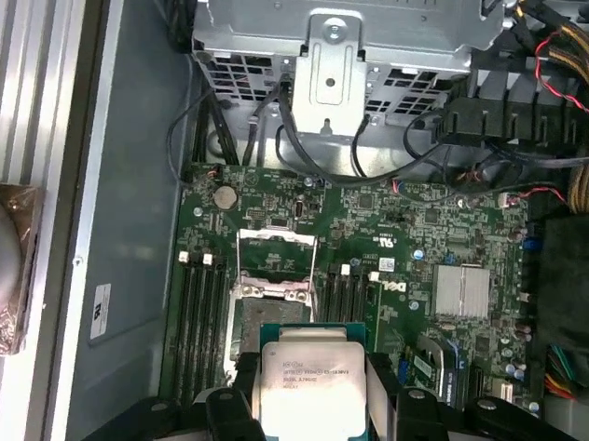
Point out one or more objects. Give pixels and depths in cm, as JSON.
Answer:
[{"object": "thin silver cpu cover", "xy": [275, 238], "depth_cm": 32.3}, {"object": "green motherboard", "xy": [416, 238], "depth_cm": 32.2}]

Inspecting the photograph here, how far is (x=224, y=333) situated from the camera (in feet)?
1.039

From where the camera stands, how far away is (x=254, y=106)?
35.0cm

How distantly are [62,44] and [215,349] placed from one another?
0.330m

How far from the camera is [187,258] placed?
0.307 meters

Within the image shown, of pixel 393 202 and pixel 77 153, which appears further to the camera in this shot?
pixel 393 202

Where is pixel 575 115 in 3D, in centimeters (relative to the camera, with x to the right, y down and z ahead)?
(19.1, -7.1, 25.1)

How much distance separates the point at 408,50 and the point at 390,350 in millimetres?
236

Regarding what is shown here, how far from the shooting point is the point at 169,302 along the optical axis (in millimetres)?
318

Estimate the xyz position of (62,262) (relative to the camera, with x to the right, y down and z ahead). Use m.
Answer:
(-0.111, 0.020, 0.174)

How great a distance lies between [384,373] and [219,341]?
214 millimetres

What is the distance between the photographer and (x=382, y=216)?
32.4 centimetres

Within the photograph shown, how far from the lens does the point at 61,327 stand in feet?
0.564

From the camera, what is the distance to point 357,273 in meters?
0.306

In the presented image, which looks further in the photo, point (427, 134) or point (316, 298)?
point (427, 134)

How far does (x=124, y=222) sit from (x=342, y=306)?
7.24 inches

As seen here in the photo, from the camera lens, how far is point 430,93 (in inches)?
11.43

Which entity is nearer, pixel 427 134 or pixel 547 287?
pixel 547 287
